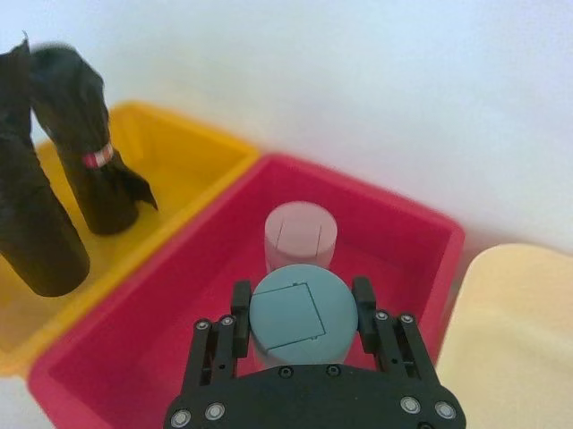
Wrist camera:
real distance point x=439, y=301 to point x=313, y=223 (centimeters): 9
Euclidean point x=271, y=181–point x=528, y=394 (centimeters): 26
depth of point x=313, y=223 (centimeters): 24
depth of point x=21, y=180 (centimeters): 21
larger camera distance point x=439, y=301 or point x=271, y=181: point x=271, y=181
point x=450, y=311 camera depth (centimeters): 21
nearer the camera, point x=528, y=394 or point x=199, y=58: point x=528, y=394
